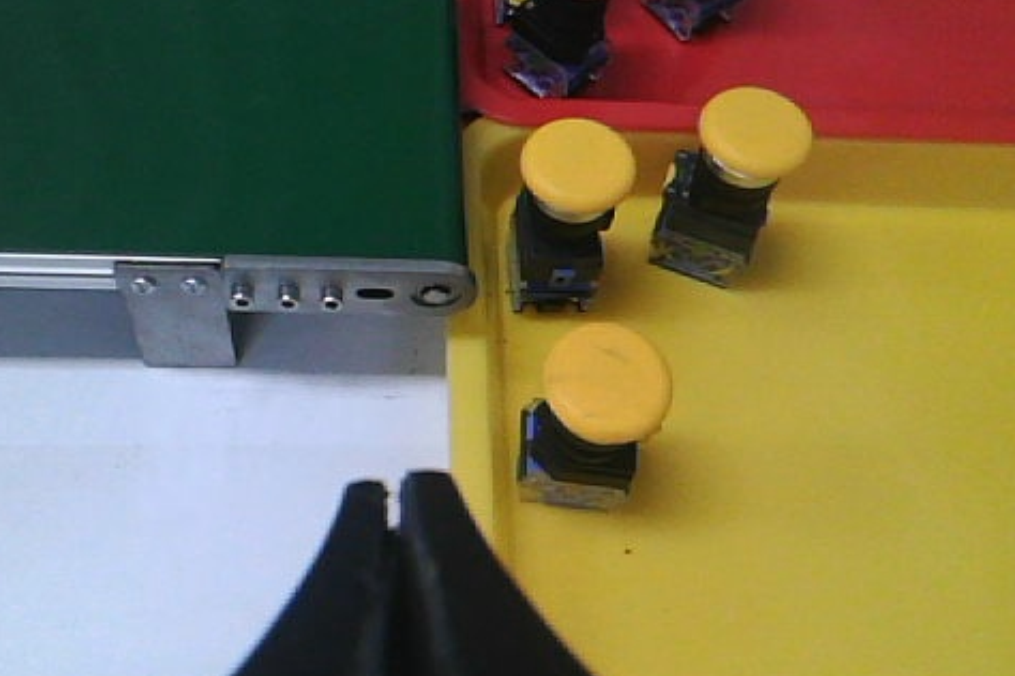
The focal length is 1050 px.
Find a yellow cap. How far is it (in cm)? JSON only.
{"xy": [607, 381], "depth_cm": 30.3}
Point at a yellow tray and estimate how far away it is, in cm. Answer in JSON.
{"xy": [831, 595], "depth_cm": 34.7}
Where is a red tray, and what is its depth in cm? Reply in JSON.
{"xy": [917, 3], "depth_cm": 49.6}
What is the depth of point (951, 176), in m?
0.422
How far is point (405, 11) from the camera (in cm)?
38.5
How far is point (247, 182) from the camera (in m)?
0.341
